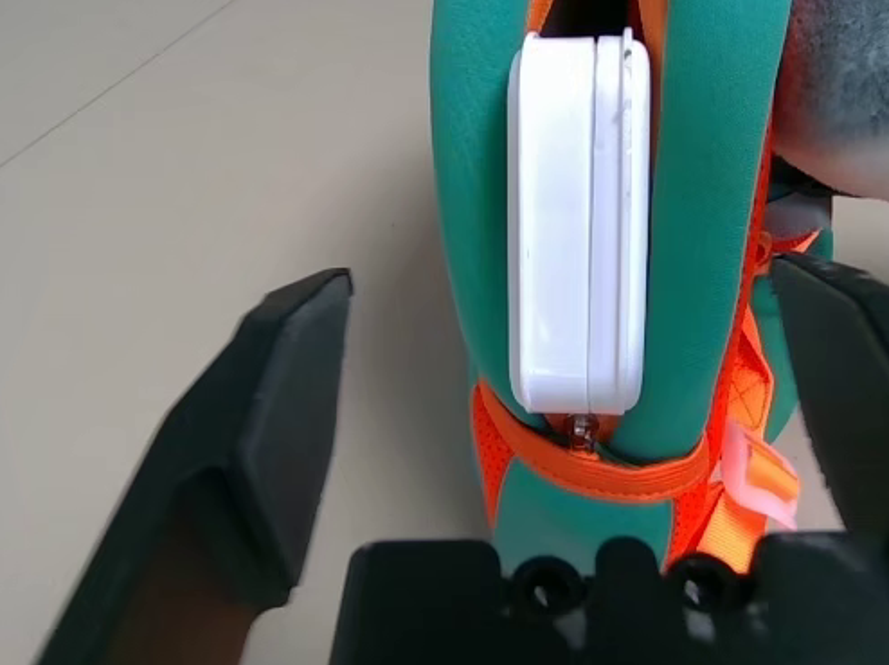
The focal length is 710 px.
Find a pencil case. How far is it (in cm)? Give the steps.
Pixel: (582, 211)
Opposite edges: (508, 230), (648, 230)
Span in the image = 648 - 508 = 140 px
Actual span ≈ 3.0 cm
Distance = focal length × actual span / span in the image = 710 × 3.0 / 140 = 15.2 cm
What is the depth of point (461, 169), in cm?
17.4
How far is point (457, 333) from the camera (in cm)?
36.1
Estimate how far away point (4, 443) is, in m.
0.280
